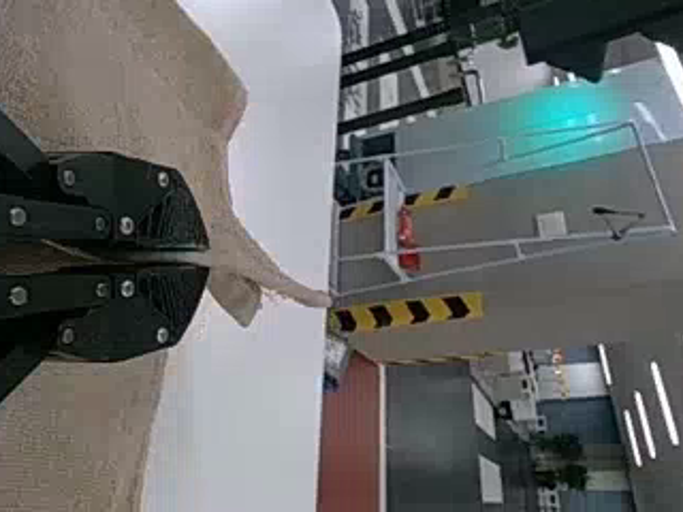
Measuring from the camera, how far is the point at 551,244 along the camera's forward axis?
6.829 feet

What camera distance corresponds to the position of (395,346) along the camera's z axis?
2.641 metres

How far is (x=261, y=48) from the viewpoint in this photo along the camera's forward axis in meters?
0.528

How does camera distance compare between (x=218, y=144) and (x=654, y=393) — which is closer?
(x=218, y=144)

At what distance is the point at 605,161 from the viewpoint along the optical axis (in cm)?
215.1

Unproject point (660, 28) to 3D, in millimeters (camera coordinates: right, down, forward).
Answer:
(1227, -875, 1705)

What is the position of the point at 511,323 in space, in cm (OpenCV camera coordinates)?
(84.7, 33.5, 227.1)

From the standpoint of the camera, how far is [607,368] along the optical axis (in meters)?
11.439

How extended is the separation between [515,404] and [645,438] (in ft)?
9.527

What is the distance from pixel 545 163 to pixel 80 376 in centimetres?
242.9

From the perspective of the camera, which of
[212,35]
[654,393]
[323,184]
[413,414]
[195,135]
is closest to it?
[195,135]

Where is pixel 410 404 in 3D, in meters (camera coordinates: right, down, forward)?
(0.563, 1.198, 3.720)

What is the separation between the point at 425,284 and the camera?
2252 mm

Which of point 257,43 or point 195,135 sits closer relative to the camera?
point 195,135

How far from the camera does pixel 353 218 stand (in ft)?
8.617

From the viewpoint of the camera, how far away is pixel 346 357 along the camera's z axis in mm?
2242

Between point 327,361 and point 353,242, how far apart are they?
71.7 centimetres

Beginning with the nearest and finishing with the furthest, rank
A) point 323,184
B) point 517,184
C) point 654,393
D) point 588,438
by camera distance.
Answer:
1. point 323,184
2. point 517,184
3. point 654,393
4. point 588,438

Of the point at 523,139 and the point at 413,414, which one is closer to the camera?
the point at 523,139

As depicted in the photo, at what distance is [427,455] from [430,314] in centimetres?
225.9

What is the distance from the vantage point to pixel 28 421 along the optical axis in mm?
228

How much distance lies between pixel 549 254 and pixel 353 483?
1.642m

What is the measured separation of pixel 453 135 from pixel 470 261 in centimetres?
82.8
